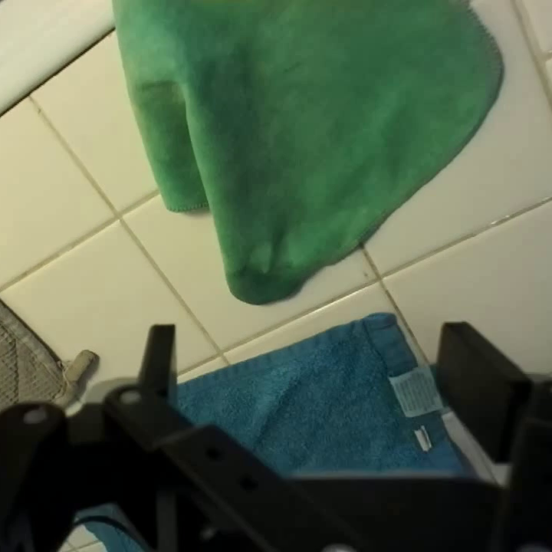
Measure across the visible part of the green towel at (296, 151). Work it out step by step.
Real size ≈ 15.9 cm
Edges: (147, 151), (458, 151)
Size in pixels = 458 - 147 = 311 px
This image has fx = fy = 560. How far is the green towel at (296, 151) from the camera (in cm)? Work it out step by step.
Distance from the camera = focal length × real size / size in pixels = 560 × 15.9 / 311 = 28.6 cm
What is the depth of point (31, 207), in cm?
34.1
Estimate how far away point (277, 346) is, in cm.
36.2
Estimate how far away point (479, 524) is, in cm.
8.5
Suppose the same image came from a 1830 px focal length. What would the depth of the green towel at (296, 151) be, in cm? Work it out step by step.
Distance from the camera = focal length × real size / size in pixels = 1830 × 15.9 / 311 = 93.6 cm
